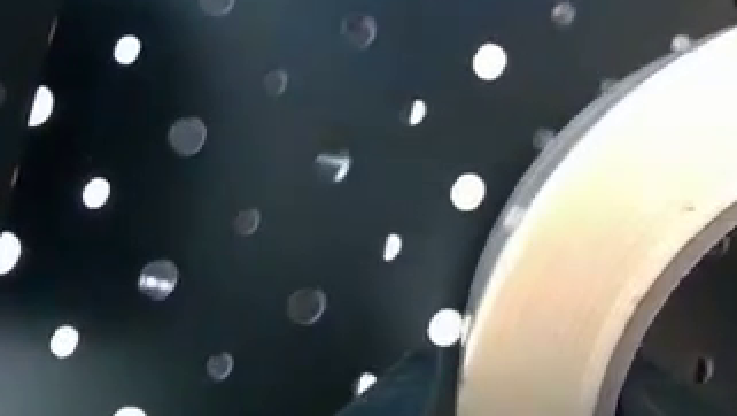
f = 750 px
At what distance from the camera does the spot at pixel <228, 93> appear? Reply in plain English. The distance from the camera to the spot at pixel <228, 93> is 5.1 in.
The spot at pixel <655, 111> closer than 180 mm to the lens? Yes.
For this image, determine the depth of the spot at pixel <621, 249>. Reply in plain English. In camera coordinates, the spot at pixel <621, 249> has a depth of 3.4 in.
